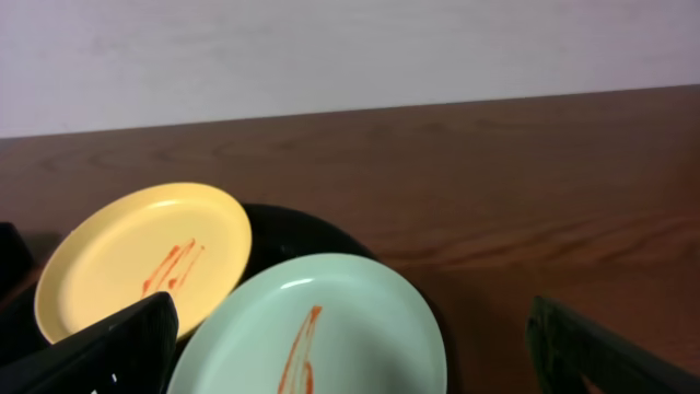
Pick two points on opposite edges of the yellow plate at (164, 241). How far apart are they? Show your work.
Physical size ≈ 17.7 cm
Edge pixels: (47, 265), (248, 258)
Size in pixels = √((248 − 47)² + (265 − 258)²) = 201 px
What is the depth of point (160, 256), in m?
0.343
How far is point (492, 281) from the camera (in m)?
0.302
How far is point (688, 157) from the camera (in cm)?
41.0
